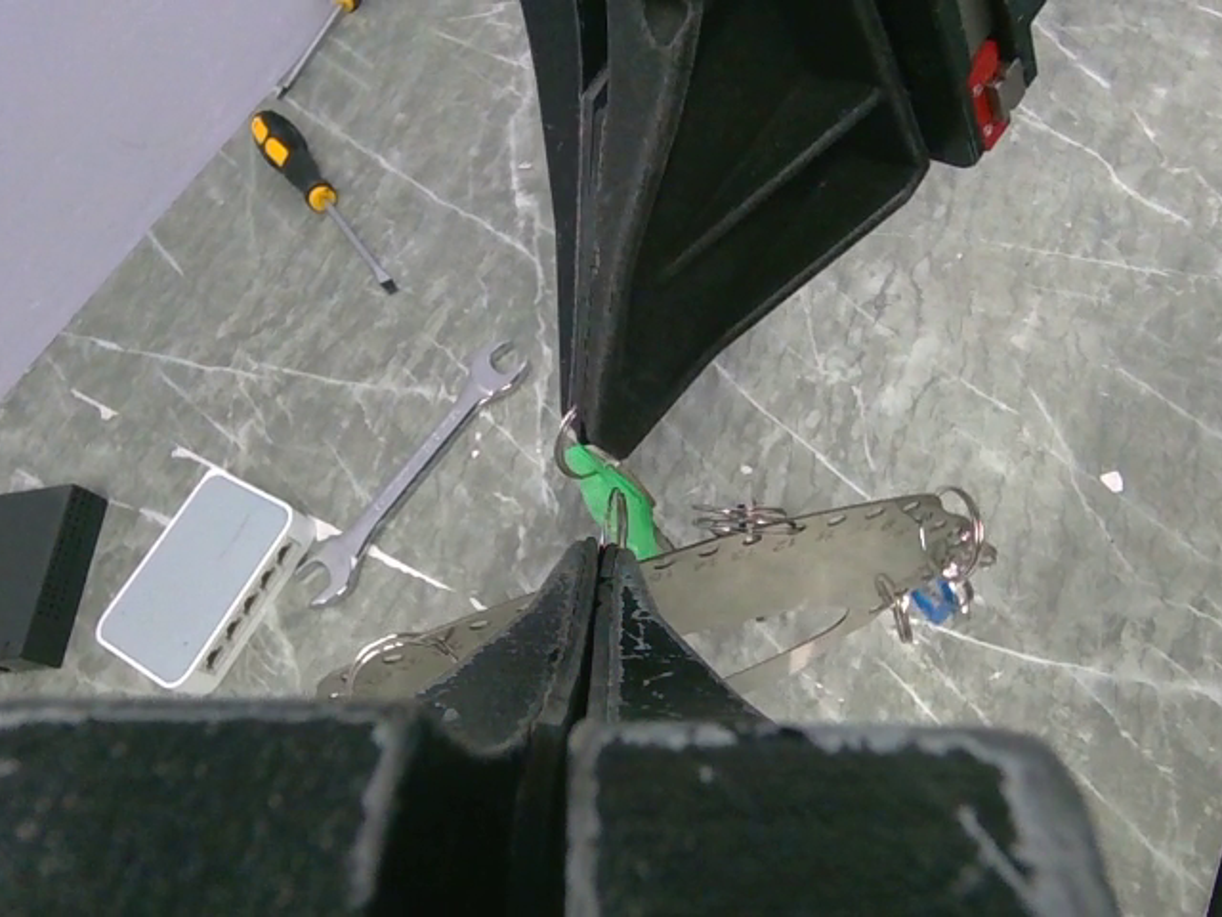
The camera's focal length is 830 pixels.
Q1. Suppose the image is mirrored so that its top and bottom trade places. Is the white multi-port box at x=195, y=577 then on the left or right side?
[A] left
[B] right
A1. [A] left

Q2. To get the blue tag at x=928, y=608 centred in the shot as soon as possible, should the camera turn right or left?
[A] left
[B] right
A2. [B] right

